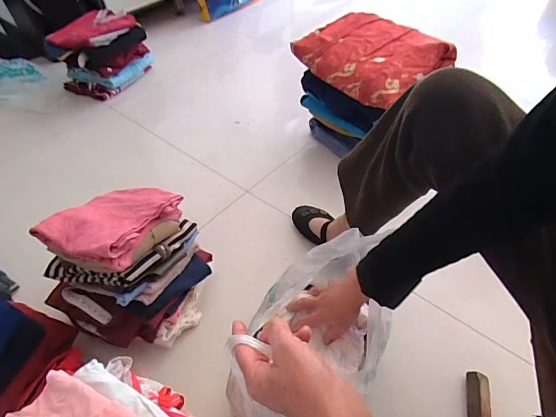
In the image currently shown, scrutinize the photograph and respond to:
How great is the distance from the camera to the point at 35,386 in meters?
0.622

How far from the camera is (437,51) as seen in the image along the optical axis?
0.872m

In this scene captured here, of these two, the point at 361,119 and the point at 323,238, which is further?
the point at 361,119

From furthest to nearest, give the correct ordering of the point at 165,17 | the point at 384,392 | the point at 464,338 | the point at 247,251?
the point at 165,17 → the point at 247,251 → the point at 464,338 → the point at 384,392

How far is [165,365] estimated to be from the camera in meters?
0.709

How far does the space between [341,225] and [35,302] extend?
75.7 cm

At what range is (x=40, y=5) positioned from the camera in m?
1.742

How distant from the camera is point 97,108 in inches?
58.43

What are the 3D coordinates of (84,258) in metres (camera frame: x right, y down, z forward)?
(-0.329, 0.085, 0.614)

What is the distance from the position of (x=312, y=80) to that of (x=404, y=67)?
10.01 inches

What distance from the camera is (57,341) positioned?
65.2 cm

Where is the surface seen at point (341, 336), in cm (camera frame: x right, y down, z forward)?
(10.2, 20.6, 58.1)

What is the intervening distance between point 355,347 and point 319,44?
0.791 metres

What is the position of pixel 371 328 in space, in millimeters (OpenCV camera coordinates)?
(153, 197, 594)

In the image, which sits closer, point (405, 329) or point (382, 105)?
point (405, 329)

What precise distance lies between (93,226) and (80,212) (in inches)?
2.16

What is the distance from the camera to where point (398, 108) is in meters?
0.559

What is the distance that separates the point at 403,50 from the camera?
2.936 feet

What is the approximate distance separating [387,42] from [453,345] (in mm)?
738

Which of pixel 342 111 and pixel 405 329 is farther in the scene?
pixel 342 111

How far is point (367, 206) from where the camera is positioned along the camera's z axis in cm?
66.9

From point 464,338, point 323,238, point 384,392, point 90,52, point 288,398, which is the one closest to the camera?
point 288,398

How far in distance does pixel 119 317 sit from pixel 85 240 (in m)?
0.171
